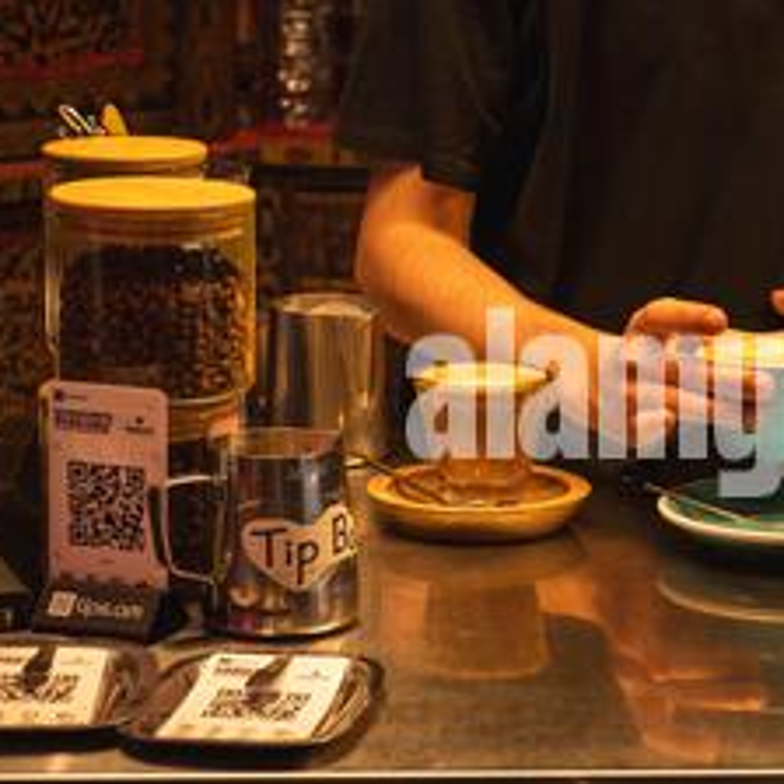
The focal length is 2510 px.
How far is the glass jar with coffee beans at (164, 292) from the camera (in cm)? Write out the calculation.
Edges: (178, 176), (178, 440)
Physical size ≈ 16.1 cm
Size in pixels = 440 - 176 = 264 px
Depth = focal length × physical size / size in pixels = 2510 × 16.1 / 264 = 153.1 cm
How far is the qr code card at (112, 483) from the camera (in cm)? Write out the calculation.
Edges: (104, 383), (104, 583)
Physical size ≈ 12.0 cm
Size in pixels = 583 - 383 = 200 px
Depth = focal length × physical size / size in pixels = 2510 × 12.0 / 200 = 150.6 cm
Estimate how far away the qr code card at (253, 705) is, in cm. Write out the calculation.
Edges: (152, 739), (353, 663)
Physical size ≈ 11.7 cm
Size in pixels = √((353 - 152)² + (739 - 663)²) = 215 px
Depth = focal length × physical size / size in pixels = 2510 × 11.7 / 215 = 136.6 cm
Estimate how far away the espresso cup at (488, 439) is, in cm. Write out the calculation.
Edges: (480, 361), (480, 502)
Physical size ≈ 9.8 cm
Size in pixels = 502 - 361 = 141 px
Depth = focal length × physical size / size in pixels = 2510 × 9.8 / 141 = 174.5 cm
